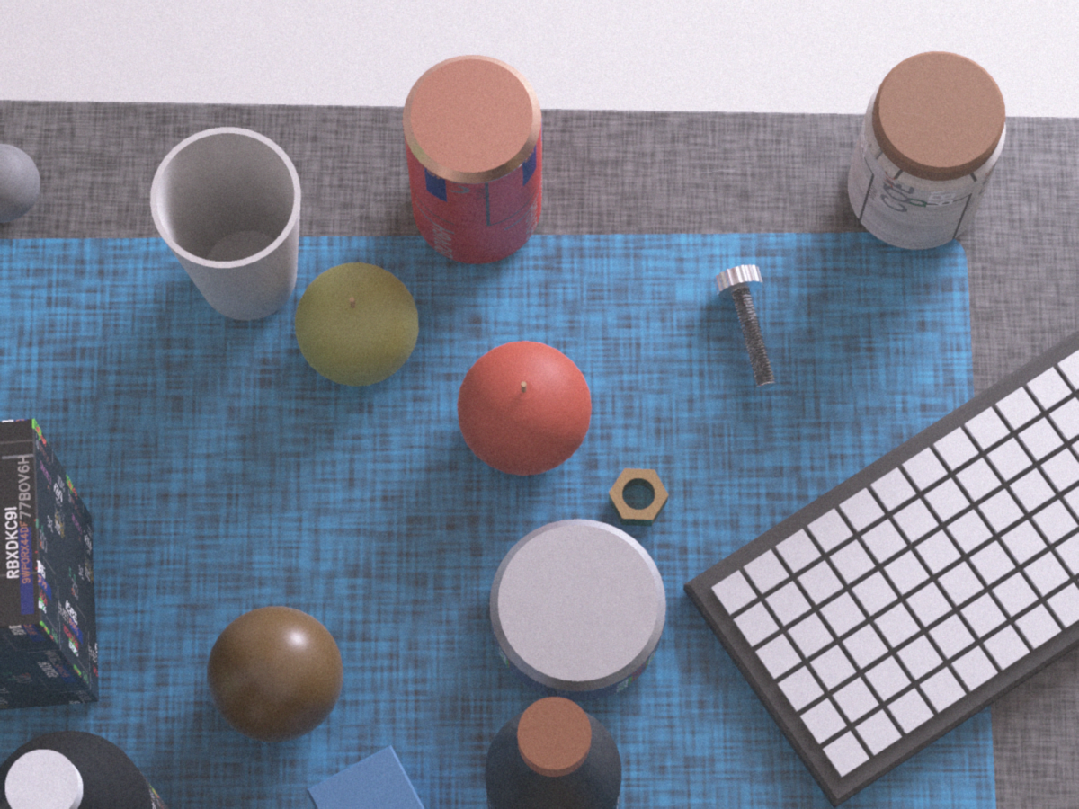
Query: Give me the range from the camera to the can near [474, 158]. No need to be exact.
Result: 5 ft
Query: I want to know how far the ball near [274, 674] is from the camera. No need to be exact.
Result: 4 ft
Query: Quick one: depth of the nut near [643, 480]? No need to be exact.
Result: 5 ft
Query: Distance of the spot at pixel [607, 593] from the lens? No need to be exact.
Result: 5 ft
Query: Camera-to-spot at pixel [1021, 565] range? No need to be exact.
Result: 5 ft
